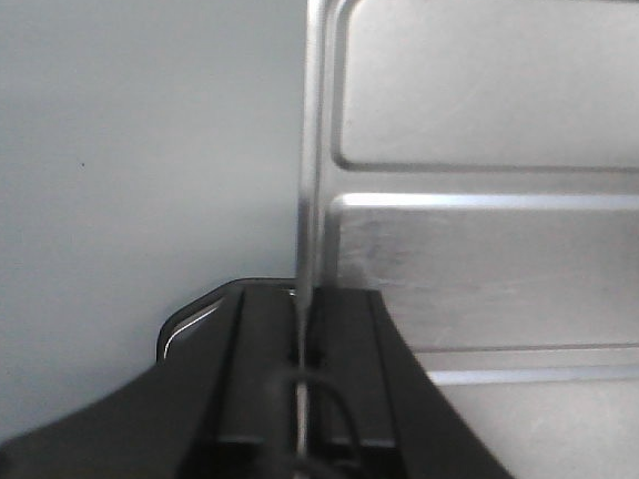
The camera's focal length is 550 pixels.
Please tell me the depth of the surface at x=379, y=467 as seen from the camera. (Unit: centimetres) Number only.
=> 7.2
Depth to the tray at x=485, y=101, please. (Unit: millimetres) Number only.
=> 122
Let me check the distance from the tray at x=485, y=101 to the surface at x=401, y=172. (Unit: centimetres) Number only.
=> 2.4
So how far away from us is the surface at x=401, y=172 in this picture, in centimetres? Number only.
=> 12.4
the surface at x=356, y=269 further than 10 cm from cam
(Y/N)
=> Y
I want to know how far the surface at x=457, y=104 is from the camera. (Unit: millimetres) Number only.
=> 121
